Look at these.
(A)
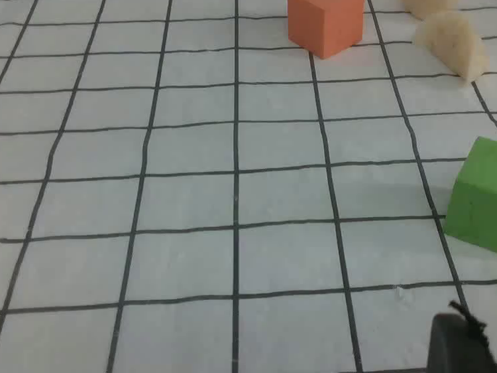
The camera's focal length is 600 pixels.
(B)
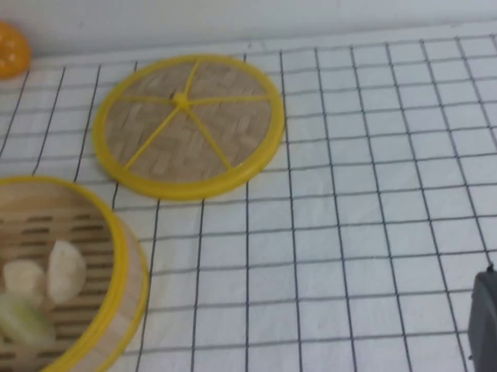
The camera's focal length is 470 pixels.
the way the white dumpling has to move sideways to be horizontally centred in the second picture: right.
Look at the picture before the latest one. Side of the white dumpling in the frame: right.
